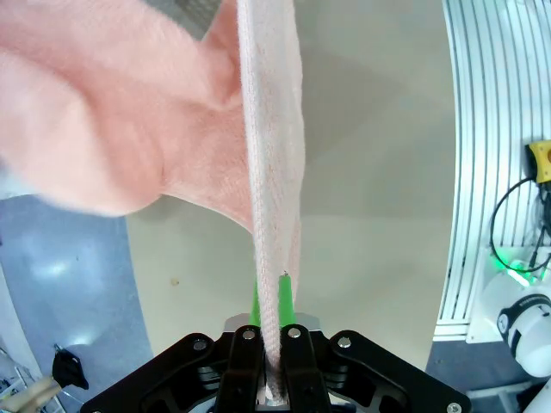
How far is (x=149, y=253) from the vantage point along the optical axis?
0.578m

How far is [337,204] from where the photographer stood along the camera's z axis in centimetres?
47.5

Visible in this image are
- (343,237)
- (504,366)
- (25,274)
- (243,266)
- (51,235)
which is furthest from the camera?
(25,274)

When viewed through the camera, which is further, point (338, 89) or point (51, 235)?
point (51, 235)

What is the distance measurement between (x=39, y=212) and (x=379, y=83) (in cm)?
237.4

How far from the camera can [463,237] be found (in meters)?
0.562

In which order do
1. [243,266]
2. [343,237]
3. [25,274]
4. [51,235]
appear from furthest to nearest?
1. [25,274]
2. [51,235]
3. [243,266]
4. [343,237]

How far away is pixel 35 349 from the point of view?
230.9 cm

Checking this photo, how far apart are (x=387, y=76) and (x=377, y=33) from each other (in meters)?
0.070

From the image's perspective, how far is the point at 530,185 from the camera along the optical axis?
501mm

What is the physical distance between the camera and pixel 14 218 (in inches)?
77.22

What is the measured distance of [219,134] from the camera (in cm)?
45.8

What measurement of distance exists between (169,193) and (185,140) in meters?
0.094

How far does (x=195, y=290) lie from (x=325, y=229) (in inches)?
10.77

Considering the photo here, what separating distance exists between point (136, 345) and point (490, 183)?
2.133 meters

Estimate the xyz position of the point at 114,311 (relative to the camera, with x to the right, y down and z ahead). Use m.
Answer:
(-1.060, 0.660, 1.818)

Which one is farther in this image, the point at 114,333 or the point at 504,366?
the point at 114,333

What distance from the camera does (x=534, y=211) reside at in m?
0.509

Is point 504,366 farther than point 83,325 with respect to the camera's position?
No

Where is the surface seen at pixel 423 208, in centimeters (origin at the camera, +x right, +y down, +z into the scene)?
(23.0, -0.5, 44.6)

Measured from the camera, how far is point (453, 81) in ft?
1.288

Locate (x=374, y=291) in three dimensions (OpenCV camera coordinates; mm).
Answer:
(166, 133, 492)

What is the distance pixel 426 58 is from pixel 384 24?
0.272 feet
